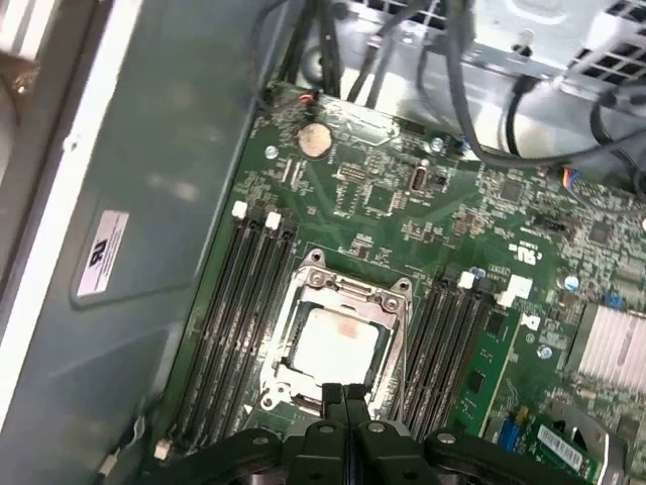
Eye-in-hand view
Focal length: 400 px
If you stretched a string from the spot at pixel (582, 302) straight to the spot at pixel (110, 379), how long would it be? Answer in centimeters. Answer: ~26.0 cm.
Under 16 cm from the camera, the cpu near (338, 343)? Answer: No.
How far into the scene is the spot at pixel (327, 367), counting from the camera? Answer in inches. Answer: ~9.3 in.
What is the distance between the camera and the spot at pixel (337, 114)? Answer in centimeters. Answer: ~24.5 cm.
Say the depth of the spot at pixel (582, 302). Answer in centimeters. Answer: ~23.9 cm.
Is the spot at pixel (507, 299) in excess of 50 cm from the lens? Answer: No.
